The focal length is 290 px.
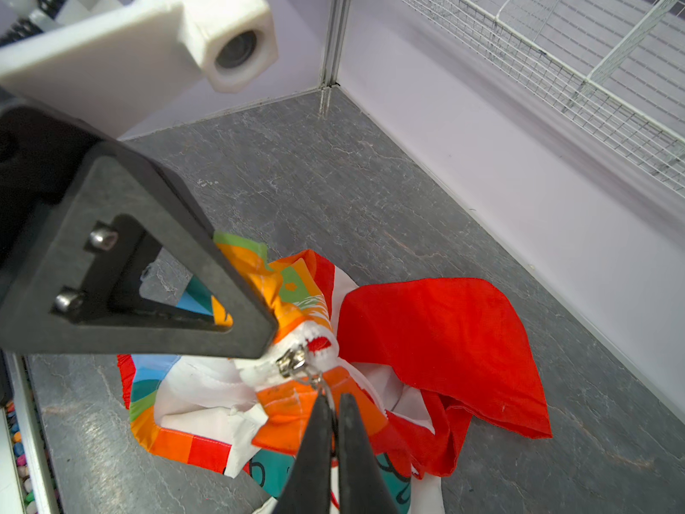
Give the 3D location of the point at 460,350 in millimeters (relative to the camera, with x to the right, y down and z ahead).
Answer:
(174, 129, 439)

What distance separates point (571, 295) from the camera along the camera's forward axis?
1.800 ft

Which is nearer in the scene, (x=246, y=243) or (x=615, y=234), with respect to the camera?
(x=246, y=243)

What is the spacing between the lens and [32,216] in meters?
0.081

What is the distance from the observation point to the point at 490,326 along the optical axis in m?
0.439

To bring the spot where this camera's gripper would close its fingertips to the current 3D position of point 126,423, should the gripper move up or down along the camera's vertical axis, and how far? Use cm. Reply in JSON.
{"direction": "down", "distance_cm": 12.7}

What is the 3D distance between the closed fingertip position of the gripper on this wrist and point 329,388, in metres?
0.017

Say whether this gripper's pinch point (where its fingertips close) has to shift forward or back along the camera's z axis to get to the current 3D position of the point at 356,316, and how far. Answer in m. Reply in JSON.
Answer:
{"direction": "forward", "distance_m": 0.301}

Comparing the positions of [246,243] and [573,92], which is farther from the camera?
[573,92]

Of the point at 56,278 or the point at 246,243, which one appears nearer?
the point at 56,278

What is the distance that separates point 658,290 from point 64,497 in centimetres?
79.6

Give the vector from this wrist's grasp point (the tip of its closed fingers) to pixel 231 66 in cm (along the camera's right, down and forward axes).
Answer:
(-4.0, -11.9, 1.6)

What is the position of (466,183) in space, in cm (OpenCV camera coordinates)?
(26.3, -14.8, 62.2)

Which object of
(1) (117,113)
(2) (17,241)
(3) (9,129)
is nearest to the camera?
(3) (9,129)

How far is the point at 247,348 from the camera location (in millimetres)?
106

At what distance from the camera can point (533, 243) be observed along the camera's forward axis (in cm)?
56.6

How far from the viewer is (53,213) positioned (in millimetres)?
82

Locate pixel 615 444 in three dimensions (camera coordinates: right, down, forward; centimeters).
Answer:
(38.8, 25.1, 43.3)

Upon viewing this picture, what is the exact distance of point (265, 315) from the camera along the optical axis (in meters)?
0.107

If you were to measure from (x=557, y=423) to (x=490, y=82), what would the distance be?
1.715 ft

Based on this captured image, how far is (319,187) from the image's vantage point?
0.561 metres

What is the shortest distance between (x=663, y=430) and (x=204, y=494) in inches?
25.59

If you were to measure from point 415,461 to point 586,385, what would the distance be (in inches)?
13.60

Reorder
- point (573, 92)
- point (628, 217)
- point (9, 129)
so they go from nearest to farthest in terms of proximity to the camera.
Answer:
point (9, 129) → point (573, 92) → point (628, 217)

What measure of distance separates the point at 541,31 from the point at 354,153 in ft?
1.150

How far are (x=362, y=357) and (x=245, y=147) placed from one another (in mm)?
442

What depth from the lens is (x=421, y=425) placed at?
350 mm
